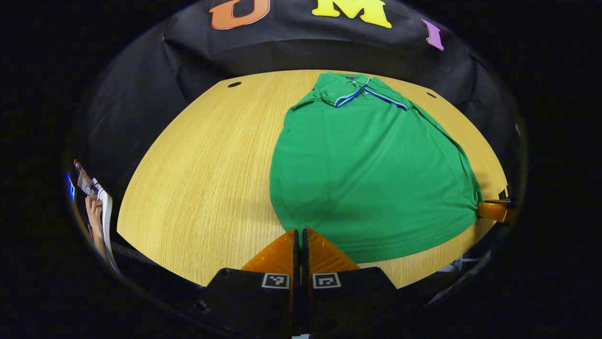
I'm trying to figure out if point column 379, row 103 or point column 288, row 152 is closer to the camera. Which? point column 288, row 152
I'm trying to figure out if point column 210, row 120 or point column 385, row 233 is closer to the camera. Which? point column 385, row 233
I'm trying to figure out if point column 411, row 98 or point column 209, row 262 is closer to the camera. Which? point column 209, row 262
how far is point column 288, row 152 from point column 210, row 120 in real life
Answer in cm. 22.9 cm
